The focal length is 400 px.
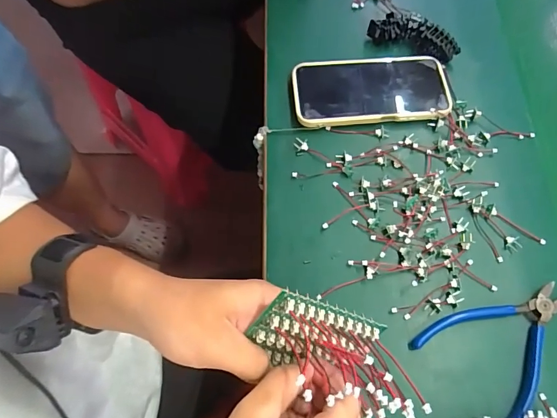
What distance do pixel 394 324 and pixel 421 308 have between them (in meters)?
0.03

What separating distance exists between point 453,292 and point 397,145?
0.16m

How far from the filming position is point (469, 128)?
0.43 meters

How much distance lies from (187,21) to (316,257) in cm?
43.7

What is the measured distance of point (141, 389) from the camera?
453mm

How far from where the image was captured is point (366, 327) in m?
0.26

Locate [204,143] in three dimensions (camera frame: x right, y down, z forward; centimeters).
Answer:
(-12.1, -10.9, 69.2)

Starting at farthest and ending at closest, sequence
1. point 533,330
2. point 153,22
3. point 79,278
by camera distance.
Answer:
point 153,22 → point 533,330 → point 79,278

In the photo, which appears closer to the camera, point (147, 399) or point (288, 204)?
point (288, 204)

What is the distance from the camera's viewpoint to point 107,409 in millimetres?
419

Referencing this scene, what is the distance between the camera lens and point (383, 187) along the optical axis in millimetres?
399

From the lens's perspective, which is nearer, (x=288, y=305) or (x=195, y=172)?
(x=288, y=305)

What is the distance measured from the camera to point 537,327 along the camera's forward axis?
33.3 centimetres

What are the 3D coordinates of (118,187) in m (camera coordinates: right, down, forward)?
(-0.496, -0.066, 1.315)

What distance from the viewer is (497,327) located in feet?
1.14

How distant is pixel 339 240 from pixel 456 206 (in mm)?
127

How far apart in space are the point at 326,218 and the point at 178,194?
98.4cm

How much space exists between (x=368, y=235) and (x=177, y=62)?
0.42 m

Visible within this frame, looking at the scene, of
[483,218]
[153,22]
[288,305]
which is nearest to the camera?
[288,305]

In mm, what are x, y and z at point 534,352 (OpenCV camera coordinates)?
(223, 125, 325)

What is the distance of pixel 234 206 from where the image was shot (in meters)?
1.30

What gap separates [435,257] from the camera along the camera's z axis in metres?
0.37
